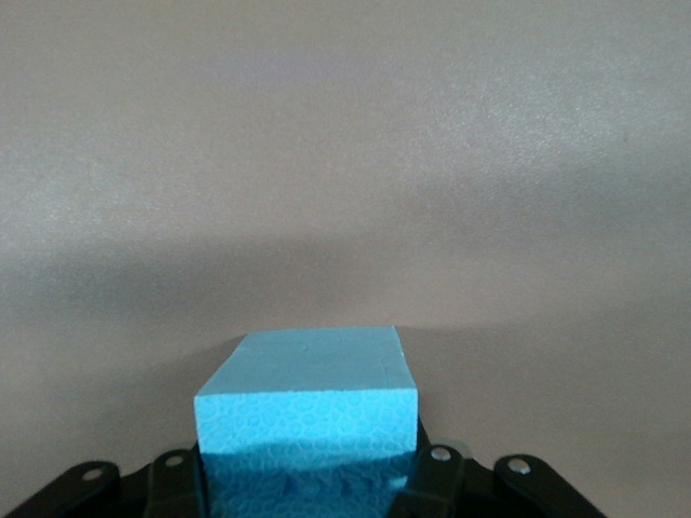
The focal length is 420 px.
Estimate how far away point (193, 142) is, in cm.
15.5
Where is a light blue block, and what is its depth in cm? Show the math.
Position in the image: (308, 414)
Opposite edges: (197, 422), (416, 422)
Size in the image = 416 - 197 = 219 px
Actual size ≈ 5.8 cm
Distance from the camera = focal length · actual size / size in the image = 420 · 5.8 / 219 = 11.1 cm
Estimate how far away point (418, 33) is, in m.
0.151
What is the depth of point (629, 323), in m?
0.168
